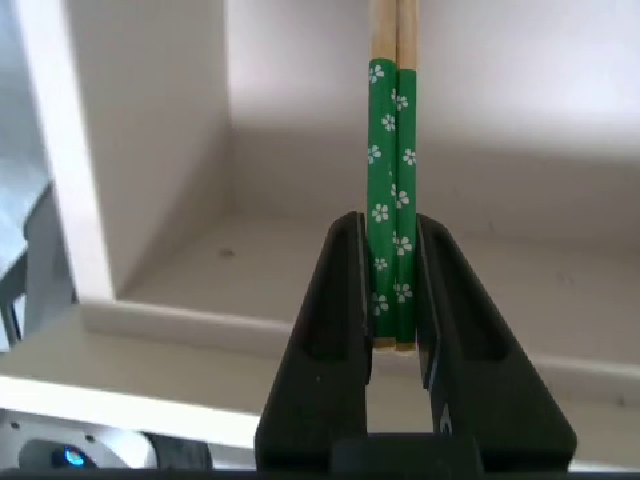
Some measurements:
the point at (x=294, y=47) further than 500 mm from cam no
Give me the direct distance from the point at (x=354, y=164) to the point at (x=248, y=134). [mm] roughly 75 mm
What's the z-distance of the point at (x=602, y=24) from the camera in mm? roughly 239 mm
Let me check the distance from the point at (x=138, y=442) to the point at (x=294, y=47). [mm] roughly 274 mm
Roughly how far is the point at (x=194, y=160) from the point at (x=182, y=260) in the actual scene in mm? roughly 58 mm
Need the farther of the point at (x=138, y=442) and the point at (x=194, y=160) from the camera. the point at (x=138, y=442)
